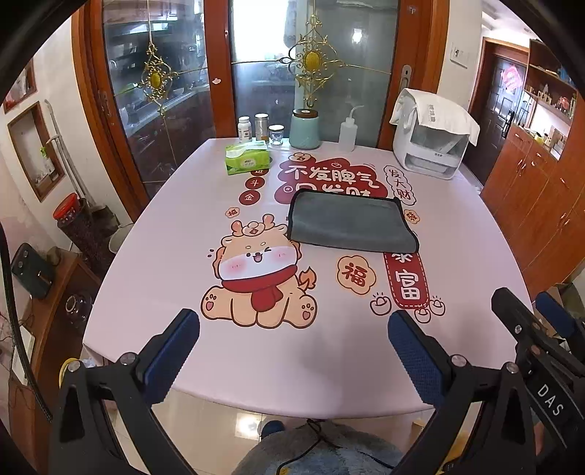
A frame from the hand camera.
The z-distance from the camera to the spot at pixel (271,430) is 707 mm.
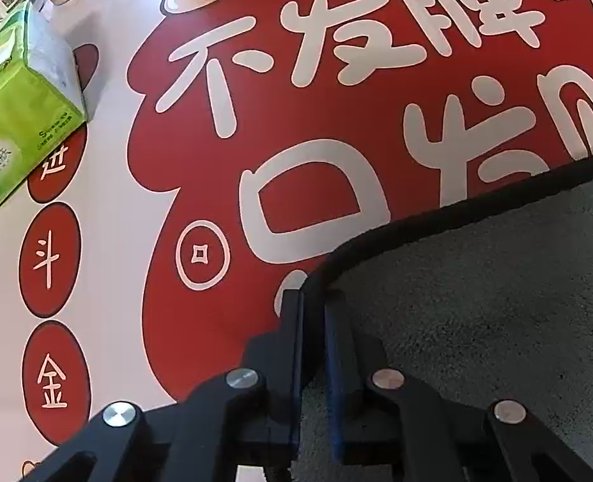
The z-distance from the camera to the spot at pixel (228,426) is 69 mm.
